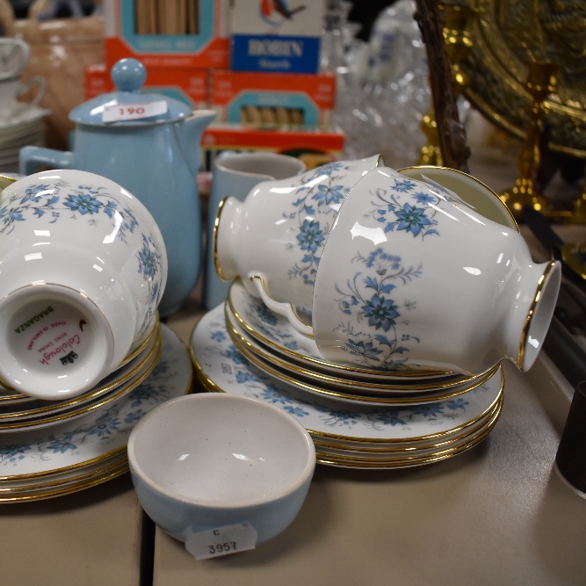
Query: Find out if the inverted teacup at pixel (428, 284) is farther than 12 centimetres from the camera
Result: Yes.
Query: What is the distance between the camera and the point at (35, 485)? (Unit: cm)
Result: 29.4 centimetres.
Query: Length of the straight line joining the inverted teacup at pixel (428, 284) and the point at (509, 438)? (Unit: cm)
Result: 9.0 centimetres.
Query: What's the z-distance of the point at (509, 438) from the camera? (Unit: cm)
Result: 34.2 centimetres.
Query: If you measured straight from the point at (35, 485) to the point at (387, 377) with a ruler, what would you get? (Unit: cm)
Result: 12.5 centimetres.
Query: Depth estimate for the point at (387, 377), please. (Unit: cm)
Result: 31.0 centimetres.
